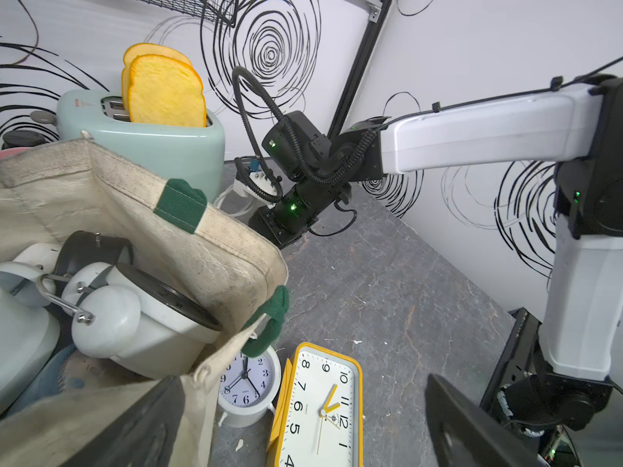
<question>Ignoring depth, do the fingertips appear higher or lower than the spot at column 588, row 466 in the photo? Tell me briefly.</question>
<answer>The fingertips are higher in the photo.</answer>
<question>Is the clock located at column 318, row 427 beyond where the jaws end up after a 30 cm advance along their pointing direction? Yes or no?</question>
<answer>no</answer>
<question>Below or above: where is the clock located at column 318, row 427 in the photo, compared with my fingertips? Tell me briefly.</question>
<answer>The clock located at column 318, row 427 appears below the fingertips in the photo.</answer>
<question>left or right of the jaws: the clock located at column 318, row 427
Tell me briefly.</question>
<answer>I'd say right.</answer>
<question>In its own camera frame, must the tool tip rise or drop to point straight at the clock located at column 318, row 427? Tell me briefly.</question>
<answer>Should be down.</answer>
